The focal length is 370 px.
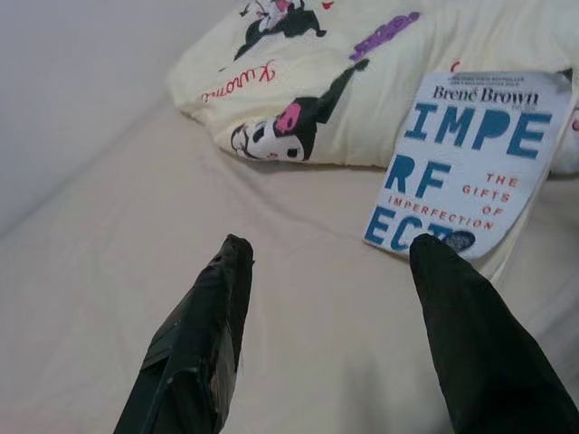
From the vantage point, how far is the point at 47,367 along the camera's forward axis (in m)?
0.532

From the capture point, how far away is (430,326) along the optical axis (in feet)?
0.300

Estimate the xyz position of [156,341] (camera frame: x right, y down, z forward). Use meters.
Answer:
(-0.026, 0.024, 0.070)

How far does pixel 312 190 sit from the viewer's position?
48.6 centimetres

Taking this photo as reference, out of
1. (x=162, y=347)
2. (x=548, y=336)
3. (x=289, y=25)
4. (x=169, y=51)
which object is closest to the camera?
(x=162, y=347)

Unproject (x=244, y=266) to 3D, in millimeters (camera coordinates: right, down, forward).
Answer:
(-12, 13, 98)

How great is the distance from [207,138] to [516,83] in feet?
1.629

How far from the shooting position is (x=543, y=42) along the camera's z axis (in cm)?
34.9

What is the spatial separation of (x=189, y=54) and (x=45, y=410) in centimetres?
67.9

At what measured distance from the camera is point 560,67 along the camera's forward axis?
1.101 feet

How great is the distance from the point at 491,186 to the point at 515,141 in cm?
4.5

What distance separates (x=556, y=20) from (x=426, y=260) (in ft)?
1.258

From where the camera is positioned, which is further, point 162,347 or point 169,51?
point 169,51

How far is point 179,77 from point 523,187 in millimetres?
686

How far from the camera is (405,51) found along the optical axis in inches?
15.77

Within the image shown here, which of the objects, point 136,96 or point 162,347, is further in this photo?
point 136,96

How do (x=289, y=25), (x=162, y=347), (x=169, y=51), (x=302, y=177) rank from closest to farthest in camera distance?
(x=162, y=347) < (x=302, y=177) < (x=289, y=25) < (x=169, y=51)

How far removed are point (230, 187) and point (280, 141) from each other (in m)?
0.139

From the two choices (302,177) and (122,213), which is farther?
(122,213)

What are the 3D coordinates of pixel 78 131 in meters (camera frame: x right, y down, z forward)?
(-0.486, -0.193, 0.840)

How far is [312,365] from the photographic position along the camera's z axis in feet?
1.193

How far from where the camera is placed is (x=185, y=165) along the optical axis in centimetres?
66.9

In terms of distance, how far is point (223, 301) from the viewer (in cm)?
7.5
